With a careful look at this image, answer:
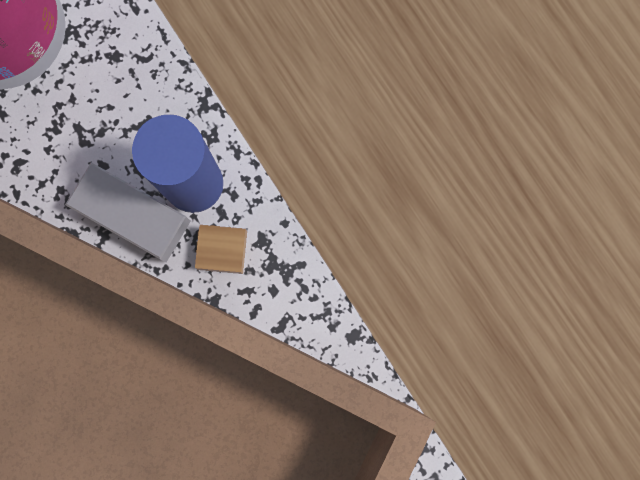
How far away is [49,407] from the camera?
0.443 metres

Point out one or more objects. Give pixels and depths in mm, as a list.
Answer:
- block (128, 212): 438 mm

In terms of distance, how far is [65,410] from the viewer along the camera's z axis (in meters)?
0.443

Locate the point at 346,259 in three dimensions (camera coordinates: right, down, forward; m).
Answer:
(0.036, 0.026, 1.207)

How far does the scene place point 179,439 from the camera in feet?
1.450

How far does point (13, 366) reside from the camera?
1.461ft

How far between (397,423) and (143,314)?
14.7 cm

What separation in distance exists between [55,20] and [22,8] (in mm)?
44

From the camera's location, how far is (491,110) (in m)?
1.232

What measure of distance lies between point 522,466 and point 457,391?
0.420ft

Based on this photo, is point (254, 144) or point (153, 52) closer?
point (153, 52)

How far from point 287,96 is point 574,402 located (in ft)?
1.842

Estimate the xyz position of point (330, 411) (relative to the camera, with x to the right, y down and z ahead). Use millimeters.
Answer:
(5, 85, 444)

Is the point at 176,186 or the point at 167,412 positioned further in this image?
the point at 167,412

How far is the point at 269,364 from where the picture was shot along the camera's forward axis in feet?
1.230

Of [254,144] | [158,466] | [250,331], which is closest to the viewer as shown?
[250,331]

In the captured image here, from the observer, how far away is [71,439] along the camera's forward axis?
442mm

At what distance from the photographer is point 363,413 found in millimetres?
373
